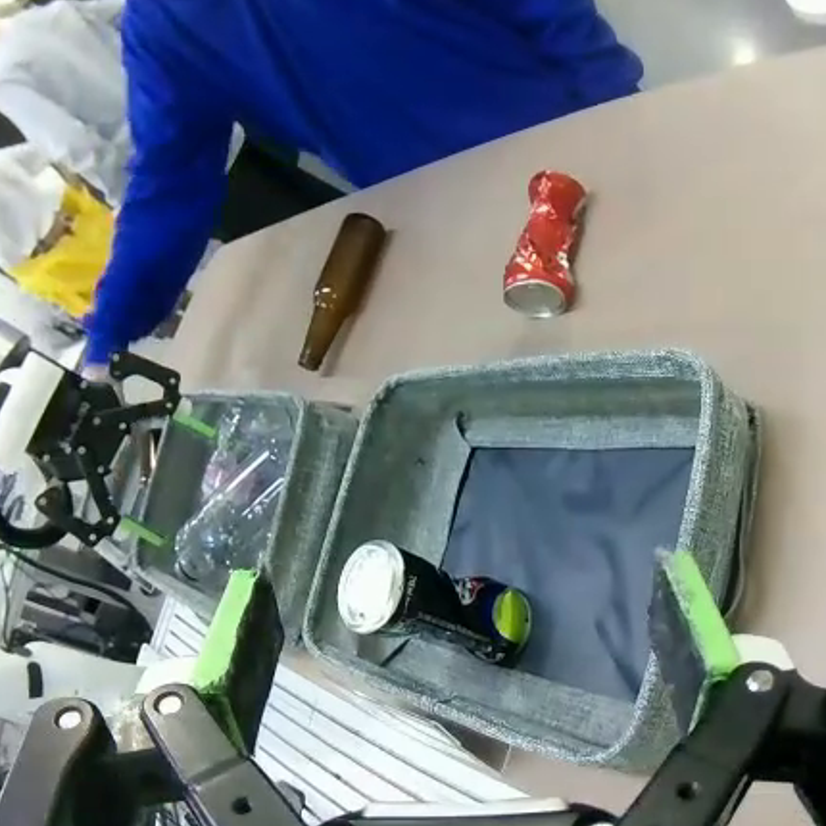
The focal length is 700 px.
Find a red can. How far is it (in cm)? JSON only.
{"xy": [540, 287], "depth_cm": 54.0}
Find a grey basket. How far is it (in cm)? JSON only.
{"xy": [604, 415], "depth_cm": 47.5}
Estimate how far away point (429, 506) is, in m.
0.559
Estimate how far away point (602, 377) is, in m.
0.409
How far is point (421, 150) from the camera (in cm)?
84.8
